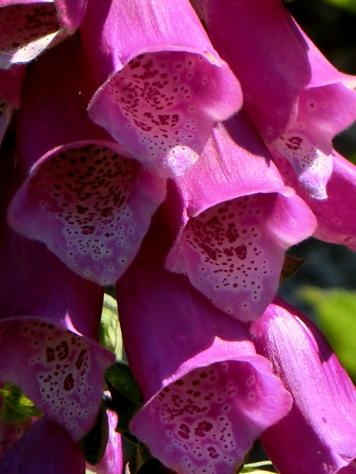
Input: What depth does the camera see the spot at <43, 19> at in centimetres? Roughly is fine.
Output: 19
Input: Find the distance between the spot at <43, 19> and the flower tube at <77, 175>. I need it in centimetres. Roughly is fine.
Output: 3
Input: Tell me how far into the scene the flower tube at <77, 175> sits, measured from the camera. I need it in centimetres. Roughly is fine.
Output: 20
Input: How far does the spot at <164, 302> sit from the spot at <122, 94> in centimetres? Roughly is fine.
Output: 4
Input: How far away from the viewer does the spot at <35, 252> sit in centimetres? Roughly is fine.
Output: 20
